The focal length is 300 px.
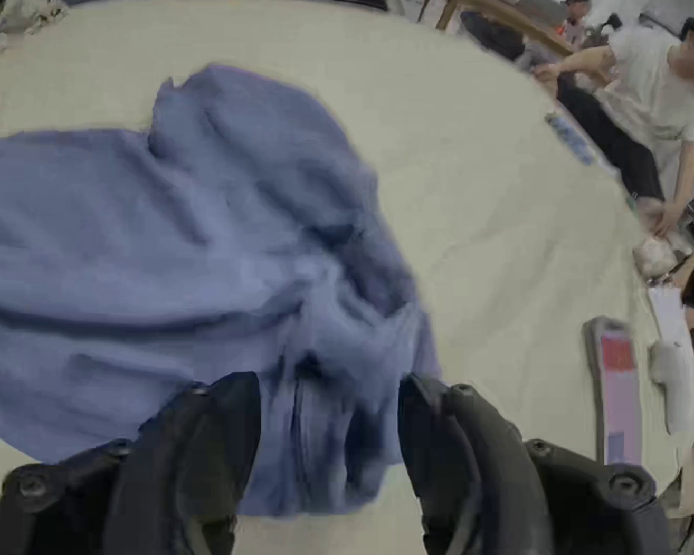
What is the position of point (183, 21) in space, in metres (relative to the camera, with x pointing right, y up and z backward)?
(-0.307, 0.480, -0.366)

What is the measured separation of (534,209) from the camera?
297 mm

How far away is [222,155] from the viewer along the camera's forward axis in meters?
0.190

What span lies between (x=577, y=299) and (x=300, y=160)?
0.955 ft

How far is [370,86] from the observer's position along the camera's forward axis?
0.335 meters

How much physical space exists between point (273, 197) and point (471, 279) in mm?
158

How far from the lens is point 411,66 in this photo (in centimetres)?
42.2

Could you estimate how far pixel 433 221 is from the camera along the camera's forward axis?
23.8cm

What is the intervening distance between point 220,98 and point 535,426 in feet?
1.181

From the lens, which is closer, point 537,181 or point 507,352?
point 507,352

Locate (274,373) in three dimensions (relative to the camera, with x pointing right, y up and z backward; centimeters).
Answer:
(-3.4, -4.7, -13.8)

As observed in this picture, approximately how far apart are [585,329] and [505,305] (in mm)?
112

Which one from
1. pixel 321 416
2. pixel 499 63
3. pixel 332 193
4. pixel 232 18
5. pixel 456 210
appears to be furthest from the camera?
pixel 499 63

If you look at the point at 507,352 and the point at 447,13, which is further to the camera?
the point at 447,13

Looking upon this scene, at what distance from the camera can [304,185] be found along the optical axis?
18.9cm

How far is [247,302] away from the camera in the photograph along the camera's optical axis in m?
0.141

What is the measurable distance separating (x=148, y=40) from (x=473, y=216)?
532mm

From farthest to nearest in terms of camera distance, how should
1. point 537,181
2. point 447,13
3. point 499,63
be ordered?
point 447,13
point 499,63
point 537,181

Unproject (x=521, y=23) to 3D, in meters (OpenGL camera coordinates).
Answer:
(0.768, 1.031, -0.808)

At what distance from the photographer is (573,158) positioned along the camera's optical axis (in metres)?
0.454

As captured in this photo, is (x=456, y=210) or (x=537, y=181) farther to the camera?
(x=537, y=181)

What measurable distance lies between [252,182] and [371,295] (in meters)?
0.109

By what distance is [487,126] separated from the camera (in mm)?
372
